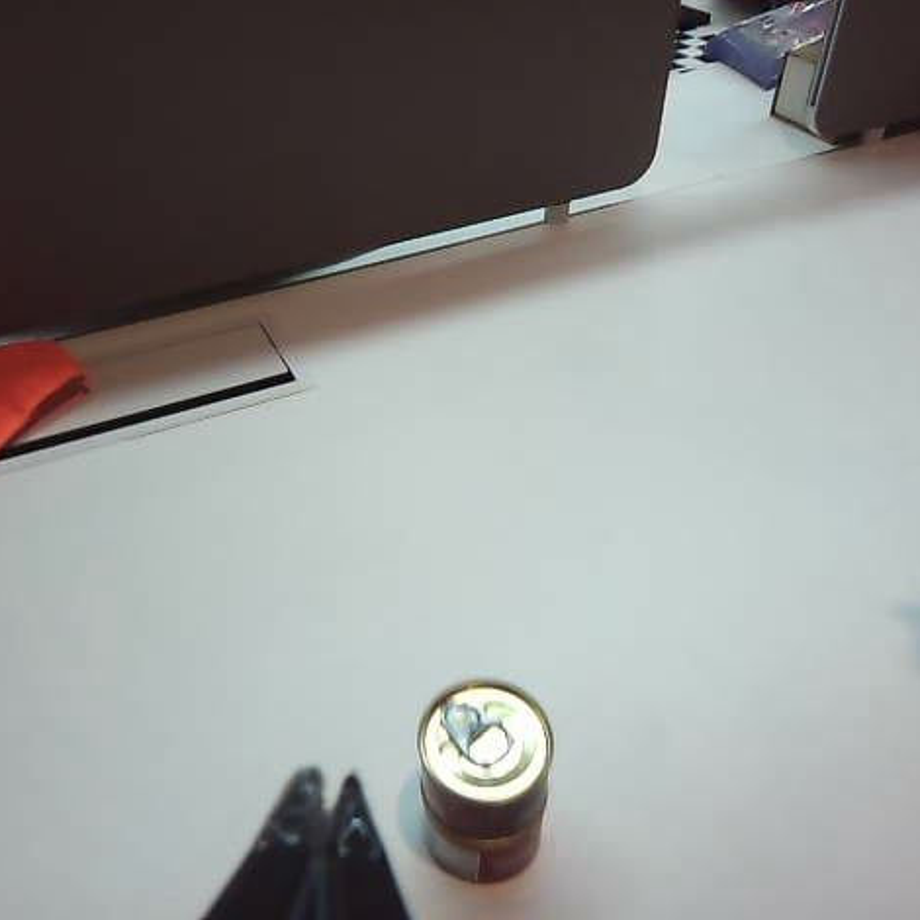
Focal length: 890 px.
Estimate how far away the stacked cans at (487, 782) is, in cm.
35.1
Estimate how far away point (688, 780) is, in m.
0.42
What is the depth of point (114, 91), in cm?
60.7
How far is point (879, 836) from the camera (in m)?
0.39
